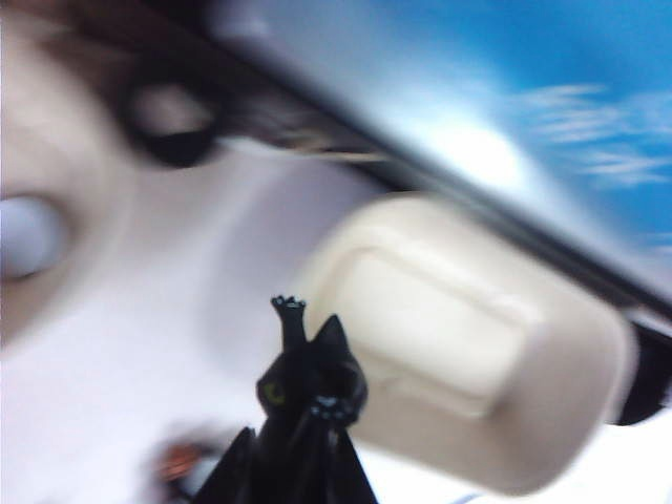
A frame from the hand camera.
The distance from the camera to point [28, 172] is 20.0 cm.
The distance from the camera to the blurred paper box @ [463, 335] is 27.5 cm.
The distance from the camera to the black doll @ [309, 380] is 8.8 cm.
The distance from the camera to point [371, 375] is 26.3 cm.
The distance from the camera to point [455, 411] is 28.0 cm.
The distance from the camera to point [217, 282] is 23.3 cm.
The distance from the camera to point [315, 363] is 9.2 cm.
